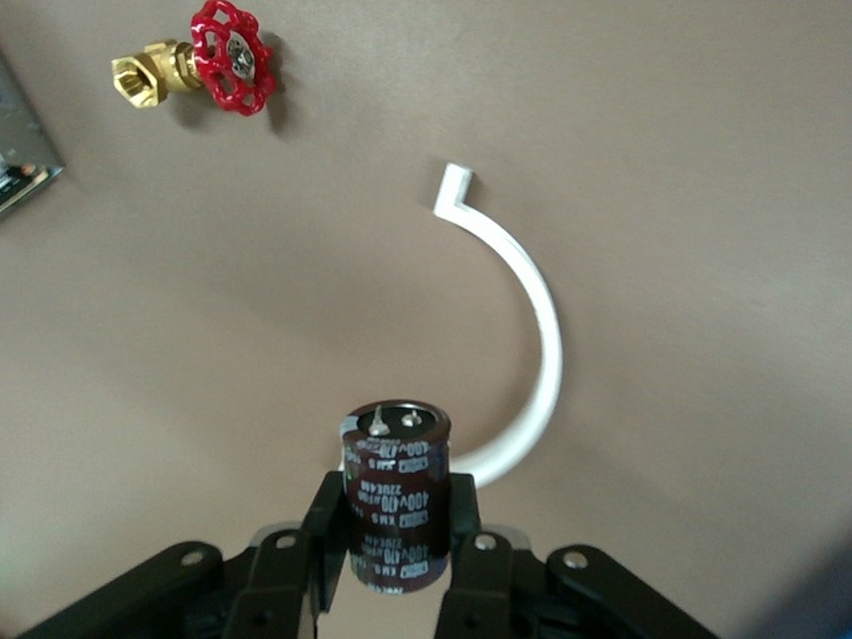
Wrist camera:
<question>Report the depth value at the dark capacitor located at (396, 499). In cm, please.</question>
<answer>13.6 cm.</answer>
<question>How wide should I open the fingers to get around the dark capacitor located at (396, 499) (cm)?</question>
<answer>2.9 cm.</answer>
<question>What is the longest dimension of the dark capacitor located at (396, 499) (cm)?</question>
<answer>5.4 cm.</answer>
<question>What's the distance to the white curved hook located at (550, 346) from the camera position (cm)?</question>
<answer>25.3 cm.</answer>
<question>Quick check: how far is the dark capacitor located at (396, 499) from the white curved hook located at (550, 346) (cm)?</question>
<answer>13.9 cm.</answer>
